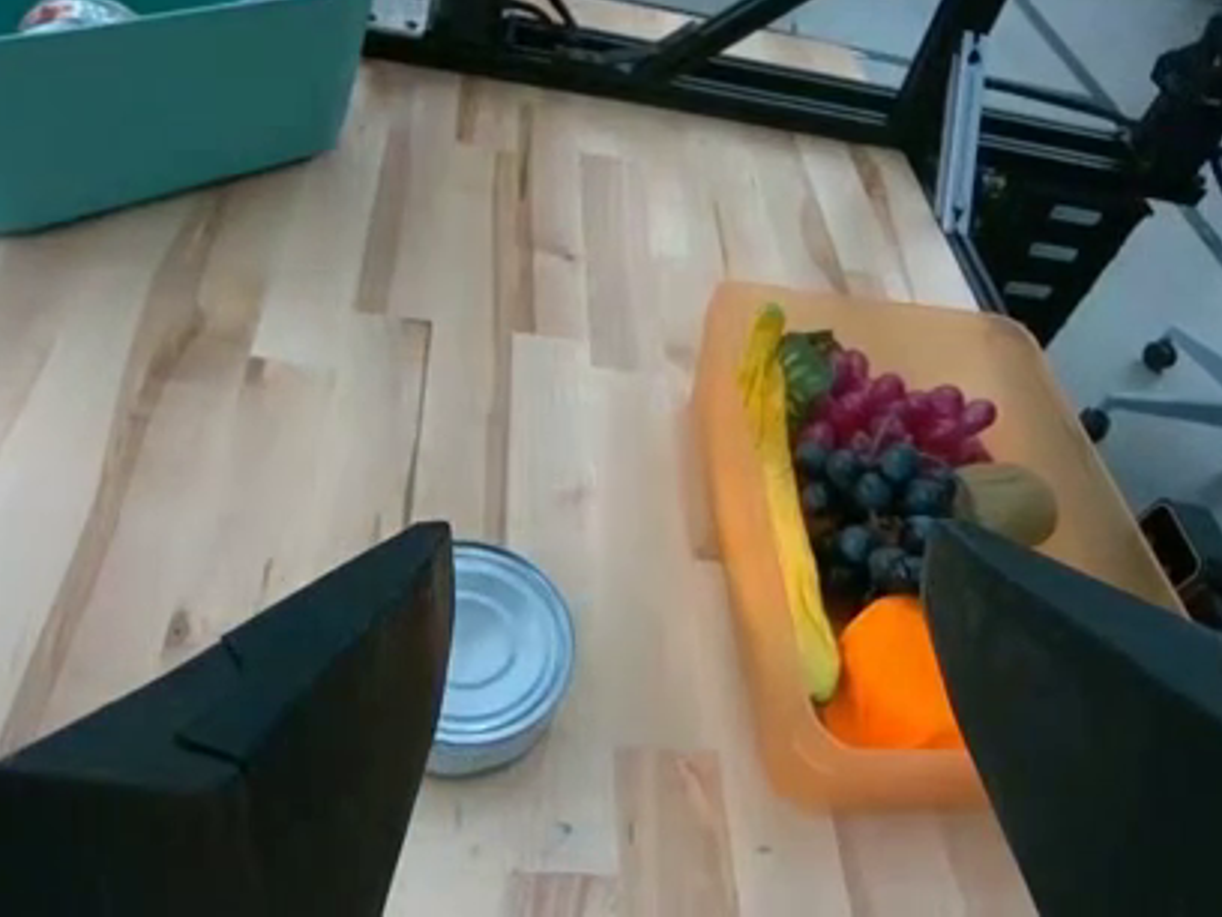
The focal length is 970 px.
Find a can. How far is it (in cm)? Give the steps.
Location: (510, 666)
Edge pixels: (494, 766), (519, 555)
Span in the image = √((519 − 494)² + (766 − 555)²) = 212 px
True span ≈ 8.1 cm
Distance from the camera = focal length × true span / span in the image = 970 × 8.1 / 212 = 37.1 cm
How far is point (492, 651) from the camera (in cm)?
36.2
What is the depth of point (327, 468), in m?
0.446
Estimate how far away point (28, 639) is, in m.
0.360
